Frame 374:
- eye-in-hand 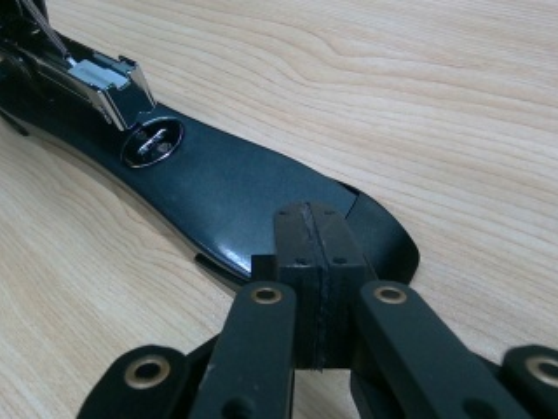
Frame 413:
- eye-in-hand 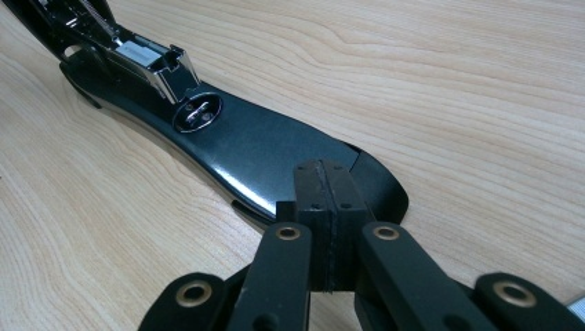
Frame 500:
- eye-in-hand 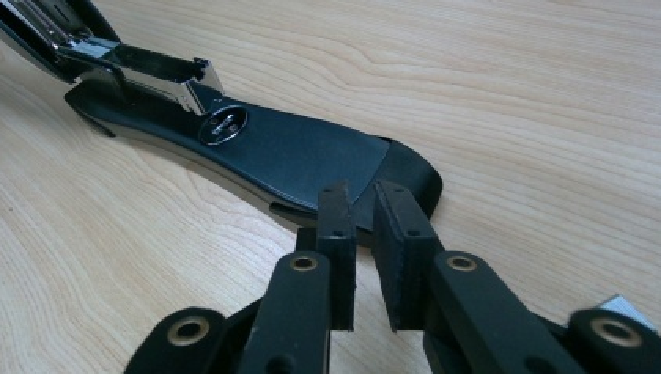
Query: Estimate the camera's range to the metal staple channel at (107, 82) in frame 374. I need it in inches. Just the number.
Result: 5.2
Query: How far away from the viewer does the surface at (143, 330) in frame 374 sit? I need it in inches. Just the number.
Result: 4.8
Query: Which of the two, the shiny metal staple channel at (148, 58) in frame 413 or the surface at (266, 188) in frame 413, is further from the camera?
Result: shiny metal staple channel at (148, 58) in frame 413
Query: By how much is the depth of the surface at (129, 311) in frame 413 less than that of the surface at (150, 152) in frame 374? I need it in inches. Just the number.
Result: 1.2
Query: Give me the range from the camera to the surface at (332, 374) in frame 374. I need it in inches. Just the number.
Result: 4.0
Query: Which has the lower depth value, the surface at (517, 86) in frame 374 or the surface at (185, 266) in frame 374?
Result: surface at (185, 266) in frame 374
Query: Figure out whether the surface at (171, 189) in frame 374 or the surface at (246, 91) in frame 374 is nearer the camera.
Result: surface at (171, 189) in frame 374
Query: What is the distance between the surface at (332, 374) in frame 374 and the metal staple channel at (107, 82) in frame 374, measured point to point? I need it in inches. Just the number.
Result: 4.7
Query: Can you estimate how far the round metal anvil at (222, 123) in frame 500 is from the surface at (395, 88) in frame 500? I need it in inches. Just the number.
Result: 3.8
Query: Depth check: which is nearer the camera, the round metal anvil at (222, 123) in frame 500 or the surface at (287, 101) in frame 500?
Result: round metal anvil at (222, 123) in frame 500
